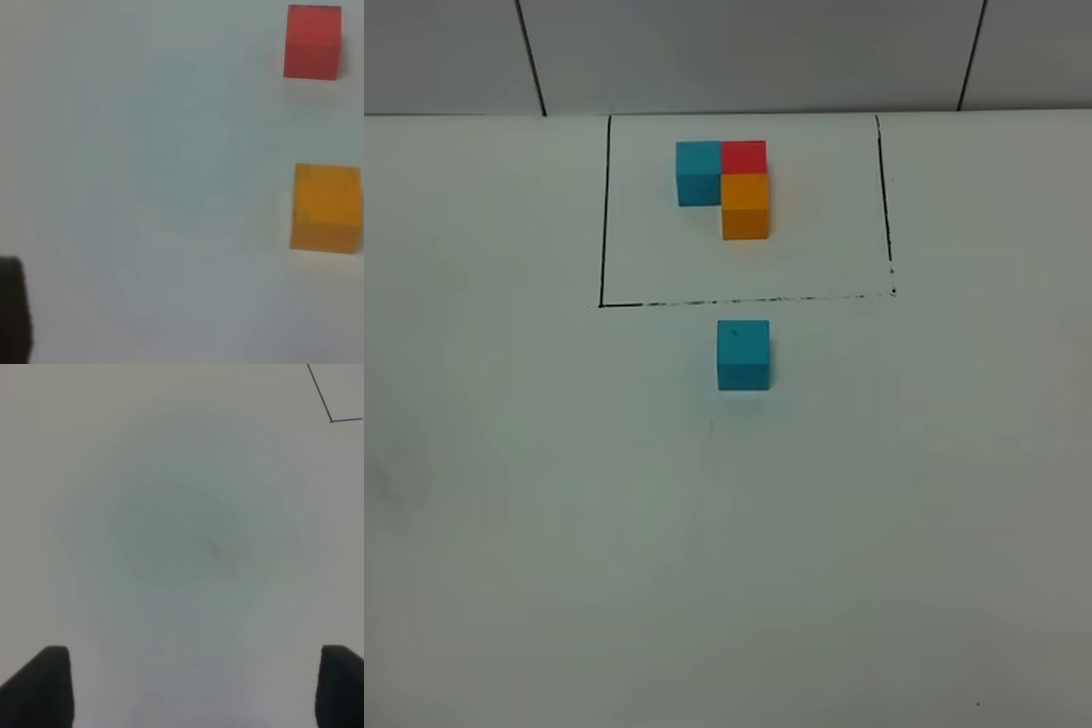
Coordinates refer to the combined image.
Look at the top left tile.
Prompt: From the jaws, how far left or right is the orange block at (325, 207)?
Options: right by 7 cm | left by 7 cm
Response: right by 7 cm

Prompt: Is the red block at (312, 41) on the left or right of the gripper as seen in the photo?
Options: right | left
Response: right

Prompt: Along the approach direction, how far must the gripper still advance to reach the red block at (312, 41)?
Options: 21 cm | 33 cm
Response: 33 cm

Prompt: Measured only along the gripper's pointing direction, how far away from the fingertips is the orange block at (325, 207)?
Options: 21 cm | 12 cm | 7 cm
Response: 21 cm

